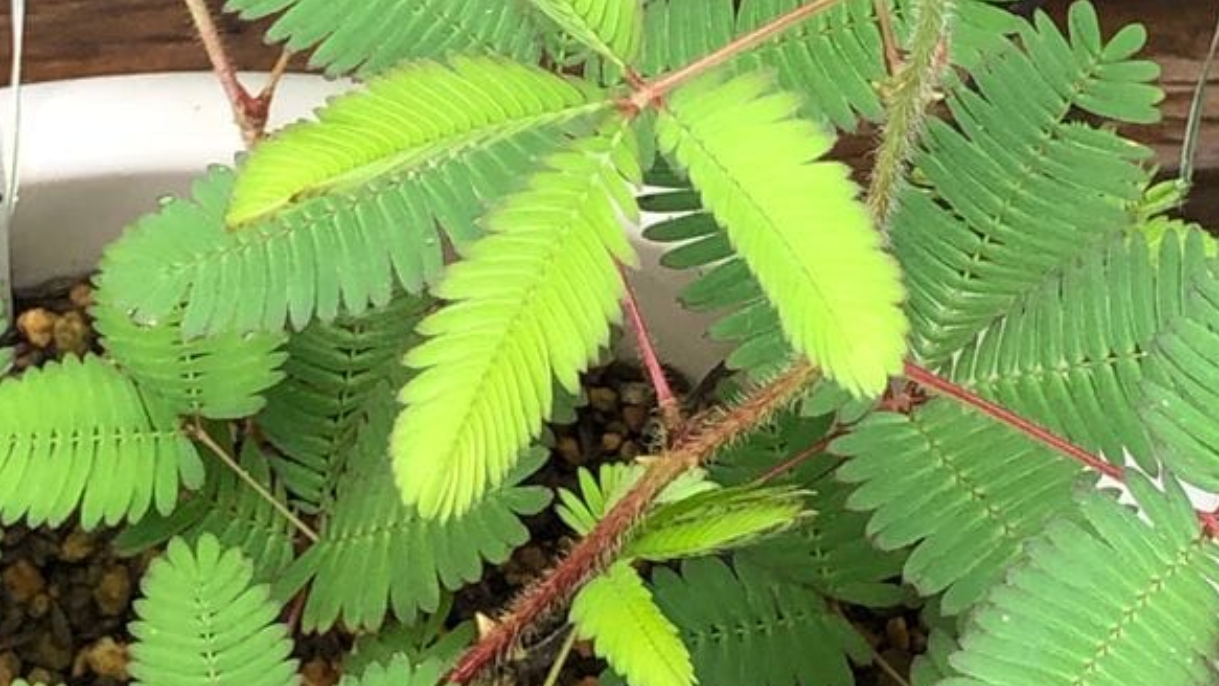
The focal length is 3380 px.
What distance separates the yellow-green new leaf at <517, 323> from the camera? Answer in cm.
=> The yellow-green new leaf at <517, 323> appears at a camera distance of 28.1 cm.
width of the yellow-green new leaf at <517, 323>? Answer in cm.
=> The real-world width of the yellow-green new leaf at <517, 323> is close to 1.4 cm.
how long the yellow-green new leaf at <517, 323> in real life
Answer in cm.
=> The true length of the yellow-green new leaf at <517, 323>, not its pixel size, is 3.6 cm.
